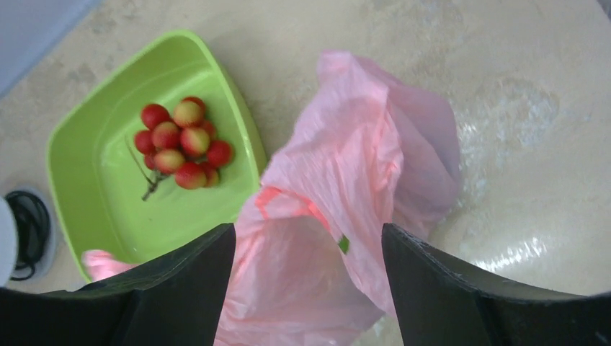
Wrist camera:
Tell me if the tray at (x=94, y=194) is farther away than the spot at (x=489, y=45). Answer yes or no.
Yes

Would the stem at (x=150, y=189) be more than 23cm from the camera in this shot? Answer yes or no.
Yes

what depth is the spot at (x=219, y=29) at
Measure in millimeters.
About 467mm

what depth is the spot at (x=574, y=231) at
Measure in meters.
About 0.31m

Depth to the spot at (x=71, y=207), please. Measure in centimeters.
About 50cm

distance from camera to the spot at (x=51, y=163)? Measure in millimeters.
About 491mm

